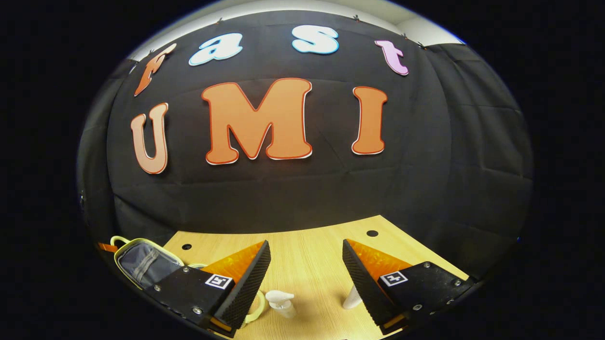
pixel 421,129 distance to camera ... 22.6 inches
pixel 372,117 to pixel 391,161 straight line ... 9.5 inches
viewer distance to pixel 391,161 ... 24.0 inches
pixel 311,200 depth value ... 23.4 inches
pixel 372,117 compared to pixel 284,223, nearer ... pixel 372,117
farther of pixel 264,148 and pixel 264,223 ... pixel 264,223
